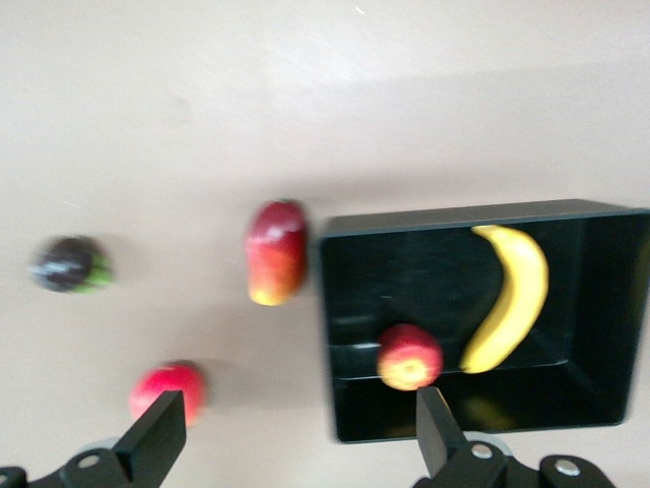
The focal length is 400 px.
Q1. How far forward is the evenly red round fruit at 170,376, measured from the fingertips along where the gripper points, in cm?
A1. approximately 29.5 cm

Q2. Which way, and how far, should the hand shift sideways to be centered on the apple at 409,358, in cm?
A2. 10.2 cm to the right

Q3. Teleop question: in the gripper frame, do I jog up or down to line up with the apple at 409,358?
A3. down

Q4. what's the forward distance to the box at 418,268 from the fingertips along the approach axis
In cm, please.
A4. approximately 30.9 cm

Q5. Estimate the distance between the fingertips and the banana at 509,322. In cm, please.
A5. approximately 36.6 cm

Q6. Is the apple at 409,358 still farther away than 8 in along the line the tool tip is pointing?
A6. yes

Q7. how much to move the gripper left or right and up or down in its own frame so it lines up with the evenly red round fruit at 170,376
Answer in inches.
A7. 7.1 in to the left / 4.6 in down

